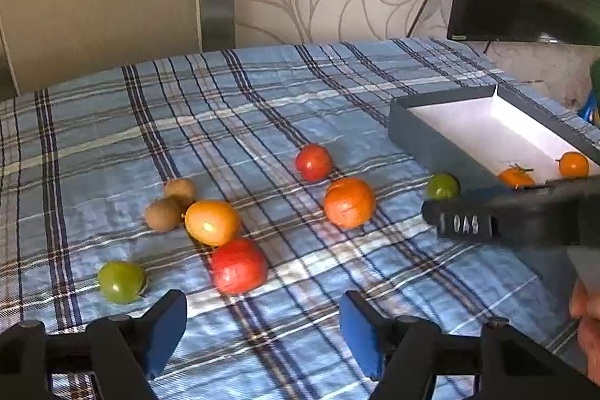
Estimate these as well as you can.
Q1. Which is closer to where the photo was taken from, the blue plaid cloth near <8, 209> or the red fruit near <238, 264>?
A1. the red fruit

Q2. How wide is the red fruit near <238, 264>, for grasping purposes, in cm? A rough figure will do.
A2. 3 cm

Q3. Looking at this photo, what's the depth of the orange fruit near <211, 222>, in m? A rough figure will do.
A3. 0.27 m

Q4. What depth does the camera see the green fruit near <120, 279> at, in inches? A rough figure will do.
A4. 9 in

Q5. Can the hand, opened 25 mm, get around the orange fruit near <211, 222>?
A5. no

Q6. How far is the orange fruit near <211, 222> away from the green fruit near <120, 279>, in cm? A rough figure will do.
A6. 7 cm

